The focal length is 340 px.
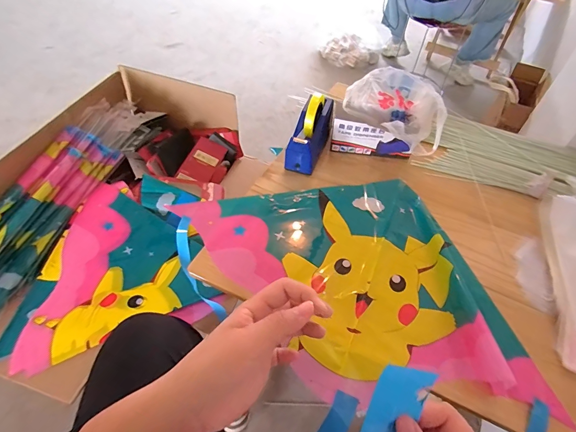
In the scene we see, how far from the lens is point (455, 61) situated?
2.05 meters

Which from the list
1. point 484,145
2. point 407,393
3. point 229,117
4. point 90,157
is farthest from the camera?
point 229,117

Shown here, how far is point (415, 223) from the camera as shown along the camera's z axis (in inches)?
29.65

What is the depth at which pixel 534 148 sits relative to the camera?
3.201 feet

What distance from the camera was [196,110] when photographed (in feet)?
3.93

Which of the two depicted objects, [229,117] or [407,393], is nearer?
[407,393]

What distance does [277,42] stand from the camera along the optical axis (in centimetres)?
226.3

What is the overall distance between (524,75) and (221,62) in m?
1.62

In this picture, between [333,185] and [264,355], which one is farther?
[333,185]

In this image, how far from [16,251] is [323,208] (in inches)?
30.88

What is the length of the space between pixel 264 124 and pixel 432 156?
1.34m

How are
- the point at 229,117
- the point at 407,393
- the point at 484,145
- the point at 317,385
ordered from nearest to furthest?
1. the point at 407,393
2. the point at 317,385
3. the point at 484,145
4. the point at 229,117

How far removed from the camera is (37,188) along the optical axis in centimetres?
94.2

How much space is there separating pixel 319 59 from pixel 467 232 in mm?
1901

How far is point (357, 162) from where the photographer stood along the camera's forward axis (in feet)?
2.94

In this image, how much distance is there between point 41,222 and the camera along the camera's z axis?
942mm

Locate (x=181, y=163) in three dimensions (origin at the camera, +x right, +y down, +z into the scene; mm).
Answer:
(-345, -170, 1135)

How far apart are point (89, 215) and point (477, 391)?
3.281 ft

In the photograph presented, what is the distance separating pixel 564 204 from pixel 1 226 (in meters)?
1.35

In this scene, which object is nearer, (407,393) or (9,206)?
(407,393)

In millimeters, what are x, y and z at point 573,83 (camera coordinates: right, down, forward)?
(930, -431, 1047)

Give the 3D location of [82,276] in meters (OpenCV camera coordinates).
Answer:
(-0.532, 0.157, 0.922)

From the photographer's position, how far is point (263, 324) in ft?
0.91
